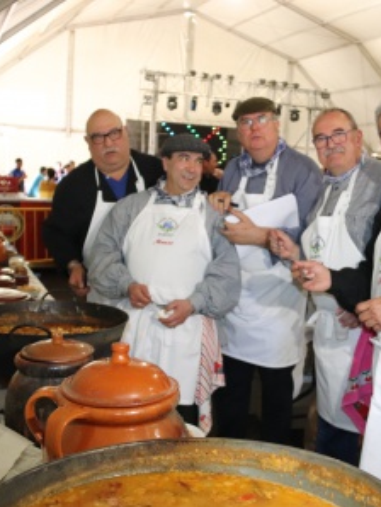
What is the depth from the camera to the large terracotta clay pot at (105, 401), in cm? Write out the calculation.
Edge pixels: (24, 411), (178, 385)
Actual size parallel to the image plane ≈ 26.5 cm
Apparent size = √((178 - 24)² + (411 - 385)²) = 156 px
Focal length ≈ 670 px
Depth = focal length × actual size / apparent size = 670 × 26.5 / 156 = 113.8 cm
